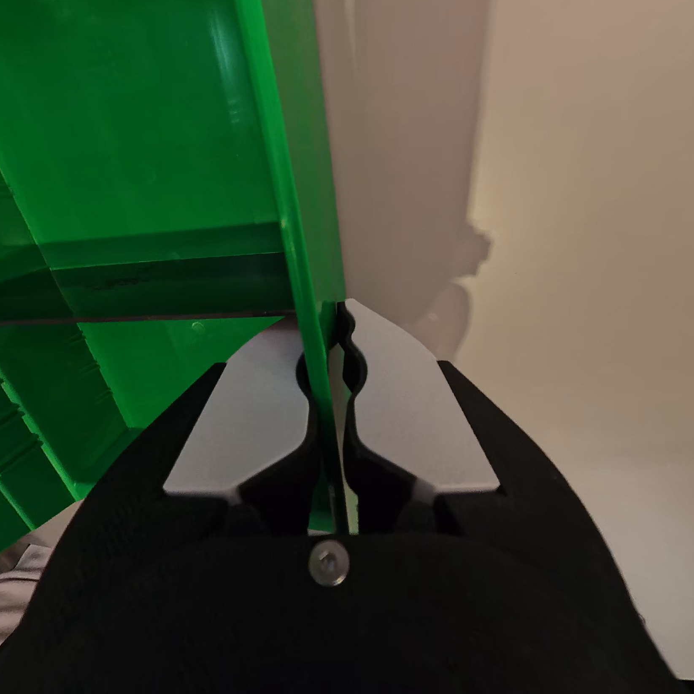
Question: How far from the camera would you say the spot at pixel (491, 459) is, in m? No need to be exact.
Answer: About 0.07 metres

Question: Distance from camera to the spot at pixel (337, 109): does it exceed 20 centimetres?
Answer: No

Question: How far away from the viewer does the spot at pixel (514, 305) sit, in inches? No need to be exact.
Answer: About 7 inches

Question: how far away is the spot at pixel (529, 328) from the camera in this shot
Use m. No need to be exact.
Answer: About 0.17 metres

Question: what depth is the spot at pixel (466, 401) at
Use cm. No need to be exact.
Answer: About 9 centimetres

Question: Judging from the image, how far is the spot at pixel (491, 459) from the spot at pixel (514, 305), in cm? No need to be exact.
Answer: About 11 centimetres

